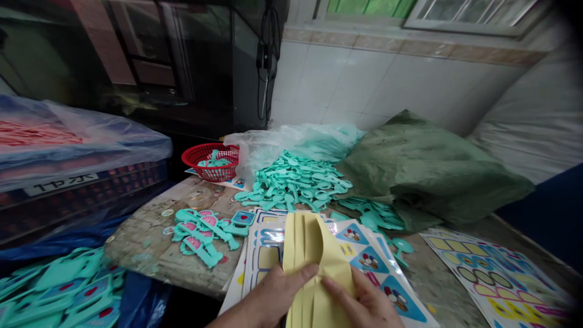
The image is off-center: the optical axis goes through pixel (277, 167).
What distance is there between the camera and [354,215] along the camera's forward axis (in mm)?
446

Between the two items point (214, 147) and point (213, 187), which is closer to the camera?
point (213, 187)

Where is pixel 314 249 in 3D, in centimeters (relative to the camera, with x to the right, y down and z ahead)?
(5.9, 17.5, 23.0)

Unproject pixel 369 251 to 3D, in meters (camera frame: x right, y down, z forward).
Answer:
(0.190, 0.232, 0.298)

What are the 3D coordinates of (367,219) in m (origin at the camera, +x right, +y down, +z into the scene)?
(0.259, 0.200, 0.414)

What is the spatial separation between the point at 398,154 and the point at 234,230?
631 millimetres

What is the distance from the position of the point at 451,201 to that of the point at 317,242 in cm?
51.6

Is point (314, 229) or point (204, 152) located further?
point (204, 152)

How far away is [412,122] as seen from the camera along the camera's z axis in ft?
2.684

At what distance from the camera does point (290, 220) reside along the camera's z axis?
0.887ft

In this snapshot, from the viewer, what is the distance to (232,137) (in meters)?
0.473

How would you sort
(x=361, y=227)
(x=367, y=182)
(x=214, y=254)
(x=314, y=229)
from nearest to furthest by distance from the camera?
(x=314, y=229)
(x=214, y=254)
(x=361, y=227)
(x=367, y=182)

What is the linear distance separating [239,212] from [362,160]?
1.629 ft

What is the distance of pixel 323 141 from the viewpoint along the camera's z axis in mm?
630

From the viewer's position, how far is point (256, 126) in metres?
1.026

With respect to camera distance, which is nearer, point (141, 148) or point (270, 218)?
point (270, 218)

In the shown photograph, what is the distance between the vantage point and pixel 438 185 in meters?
0.389

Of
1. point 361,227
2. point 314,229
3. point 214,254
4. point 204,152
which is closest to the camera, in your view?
point 314,229

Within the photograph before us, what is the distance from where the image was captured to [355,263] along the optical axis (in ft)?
0.942

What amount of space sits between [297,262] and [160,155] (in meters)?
0.634

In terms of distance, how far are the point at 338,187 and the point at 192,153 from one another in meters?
0.529

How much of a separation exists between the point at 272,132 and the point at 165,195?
41.9 cm

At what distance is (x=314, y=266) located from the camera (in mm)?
222
